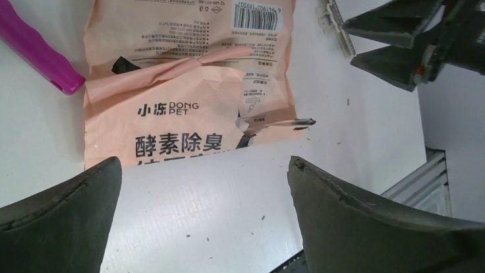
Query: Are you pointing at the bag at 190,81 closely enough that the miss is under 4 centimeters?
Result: No.
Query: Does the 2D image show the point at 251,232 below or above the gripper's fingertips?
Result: Below.
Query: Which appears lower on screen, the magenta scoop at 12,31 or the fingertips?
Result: The fingertips.
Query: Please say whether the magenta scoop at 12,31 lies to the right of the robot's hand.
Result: No.
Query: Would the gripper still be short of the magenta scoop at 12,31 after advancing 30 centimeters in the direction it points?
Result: No.
